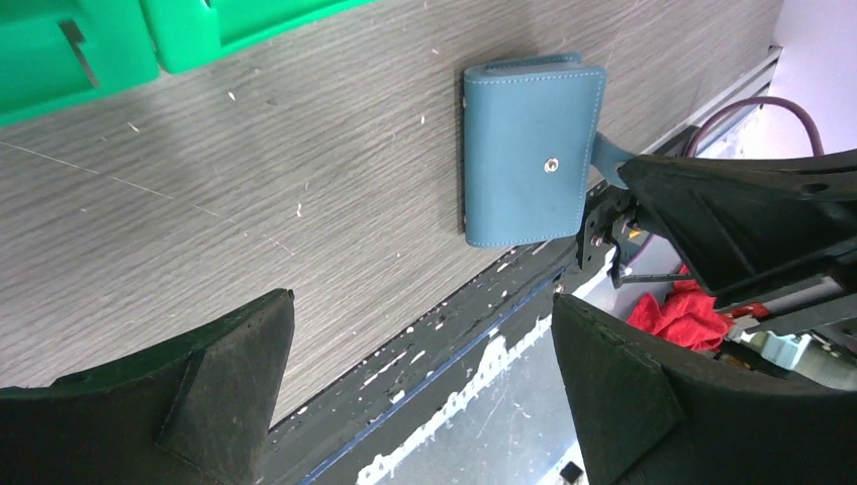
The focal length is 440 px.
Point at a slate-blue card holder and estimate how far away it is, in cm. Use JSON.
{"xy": [534, 96], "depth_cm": 22.4}
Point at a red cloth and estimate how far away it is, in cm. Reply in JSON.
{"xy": [685, 322], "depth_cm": 63.3}
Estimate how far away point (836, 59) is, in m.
0.500
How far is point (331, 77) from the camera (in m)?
0.184
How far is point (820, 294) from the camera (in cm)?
18.1
